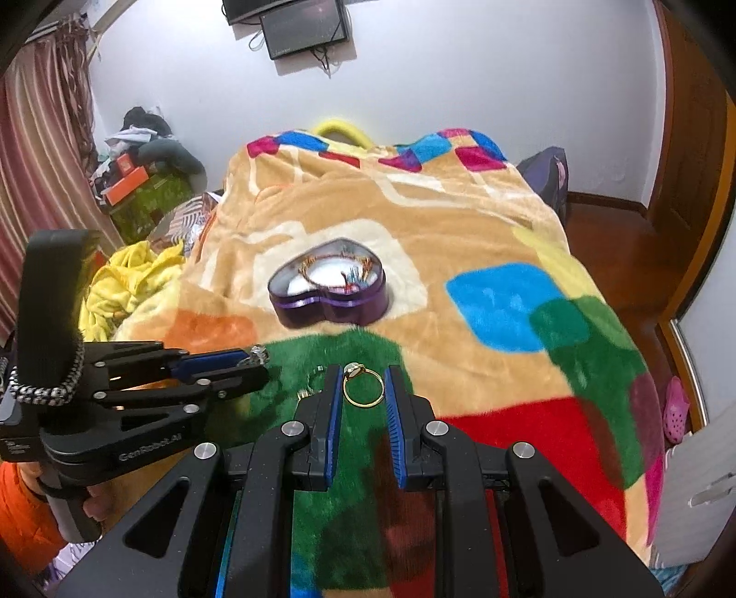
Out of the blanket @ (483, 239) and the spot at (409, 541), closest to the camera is the spot at (409, 541).
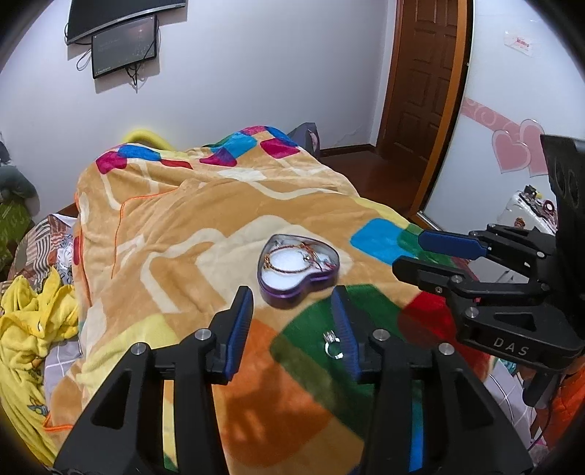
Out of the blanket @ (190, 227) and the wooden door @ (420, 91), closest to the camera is the blanket.
